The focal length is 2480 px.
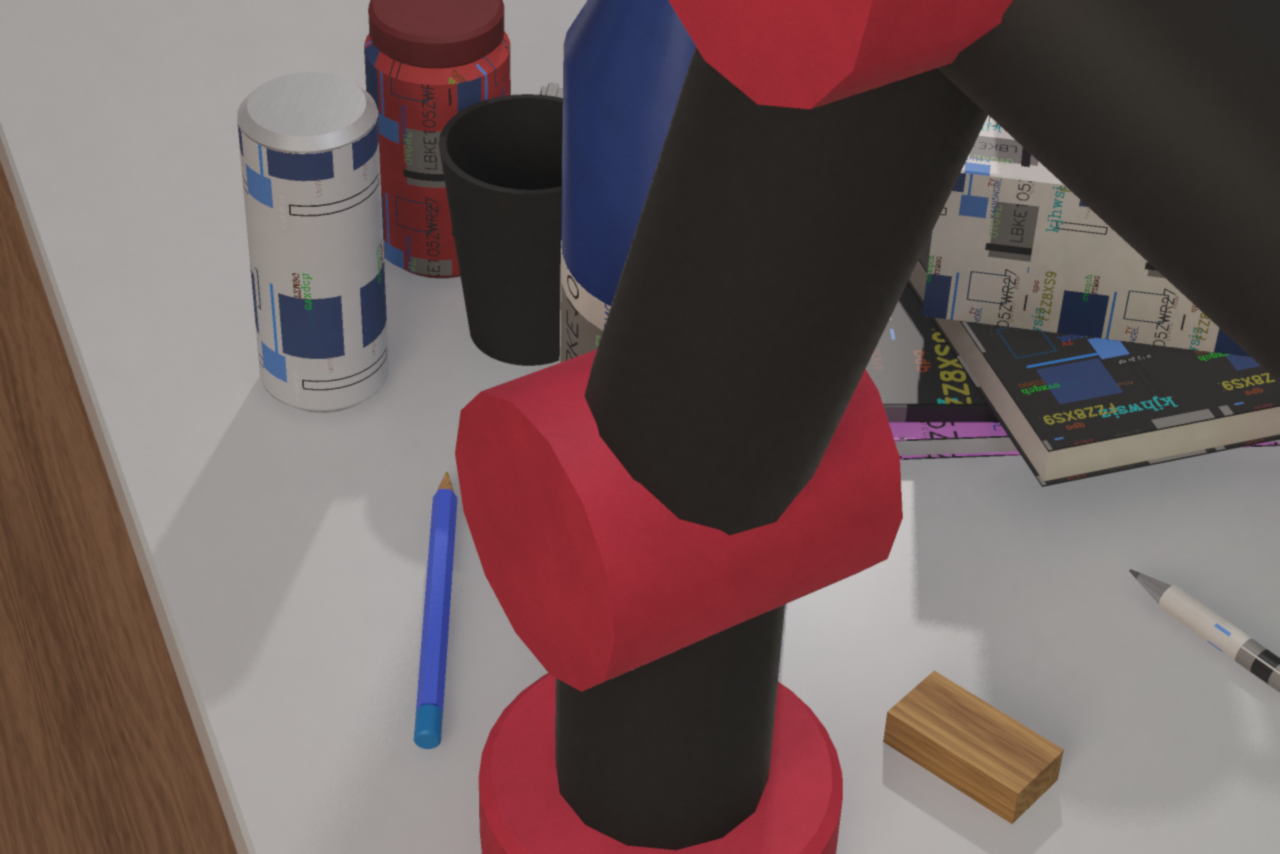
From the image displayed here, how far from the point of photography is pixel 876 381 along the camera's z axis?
1.00m

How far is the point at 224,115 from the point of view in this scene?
1176 mm

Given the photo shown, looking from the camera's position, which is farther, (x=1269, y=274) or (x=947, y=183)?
(x=947, y=183)

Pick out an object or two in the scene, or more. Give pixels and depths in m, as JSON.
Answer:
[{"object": "block", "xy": [973, 746], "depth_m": 0.858}, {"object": "pencil", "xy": [436, 618], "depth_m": 0.908}]

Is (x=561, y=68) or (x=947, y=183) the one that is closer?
(x=947, y=183)

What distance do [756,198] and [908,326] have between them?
0.46 metres

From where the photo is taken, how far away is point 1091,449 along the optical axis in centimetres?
95.5

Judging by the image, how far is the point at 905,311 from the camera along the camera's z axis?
1.04m

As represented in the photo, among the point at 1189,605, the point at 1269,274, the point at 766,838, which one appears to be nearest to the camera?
the point at 1269,274

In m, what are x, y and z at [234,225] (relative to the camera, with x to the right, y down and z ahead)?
(-0.181, -0.090, 1.108)

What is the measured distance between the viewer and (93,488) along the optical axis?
206.8 cm

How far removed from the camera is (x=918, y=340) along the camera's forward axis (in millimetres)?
1026

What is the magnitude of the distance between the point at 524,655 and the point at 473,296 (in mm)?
181

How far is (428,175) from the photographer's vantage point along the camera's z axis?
3.413 feet

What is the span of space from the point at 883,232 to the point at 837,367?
60mm

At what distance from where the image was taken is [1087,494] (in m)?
0.98

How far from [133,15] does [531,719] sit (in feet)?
1.82

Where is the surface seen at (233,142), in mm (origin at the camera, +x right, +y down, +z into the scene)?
(-190, -133, 1159)
